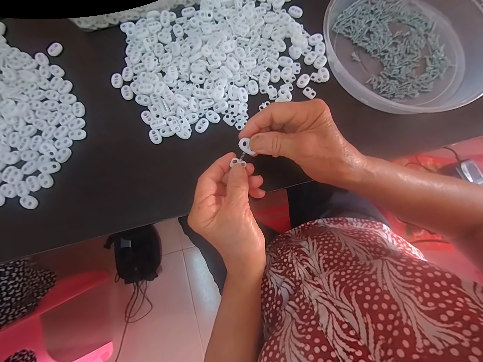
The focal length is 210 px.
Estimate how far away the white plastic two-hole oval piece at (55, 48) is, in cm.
32.0
